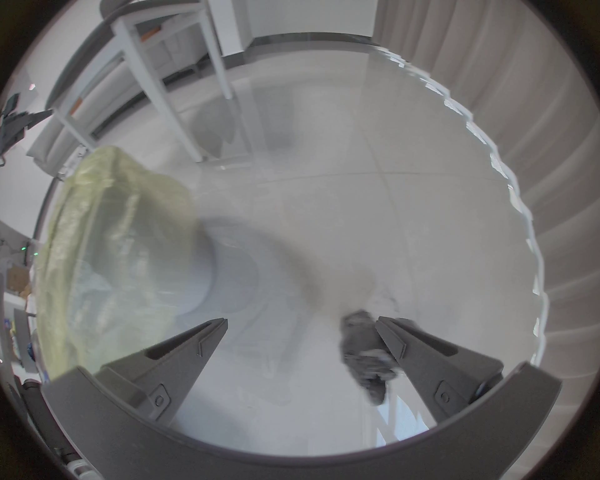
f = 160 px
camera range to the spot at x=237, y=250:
0.298 metres
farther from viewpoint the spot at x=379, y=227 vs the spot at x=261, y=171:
the spot at x=261, y=171
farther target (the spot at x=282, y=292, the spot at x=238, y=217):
the spot at x=238, y=217
